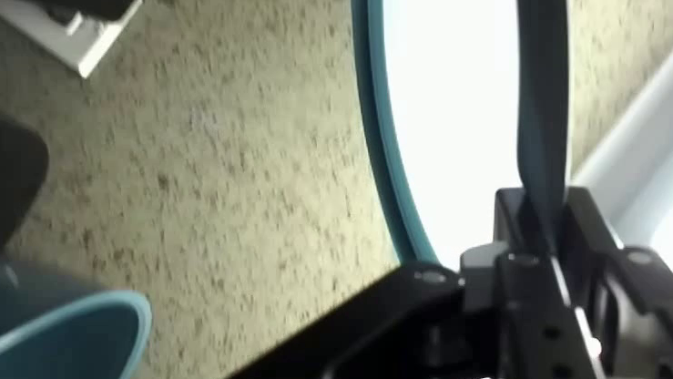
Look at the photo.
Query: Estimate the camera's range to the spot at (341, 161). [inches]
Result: It's roughly 19.1 inches from the lens.
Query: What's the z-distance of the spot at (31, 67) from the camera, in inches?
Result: It's 19.7 inches away.
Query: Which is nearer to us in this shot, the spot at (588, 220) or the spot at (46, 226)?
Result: The closer one is the spot at (588, 220).
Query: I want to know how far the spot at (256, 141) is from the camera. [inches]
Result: It's 19.3 inches away.
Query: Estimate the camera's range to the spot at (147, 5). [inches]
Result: It's 19.4 inches away.
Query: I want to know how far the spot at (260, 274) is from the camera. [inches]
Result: I'd estimate 19.5 inches.
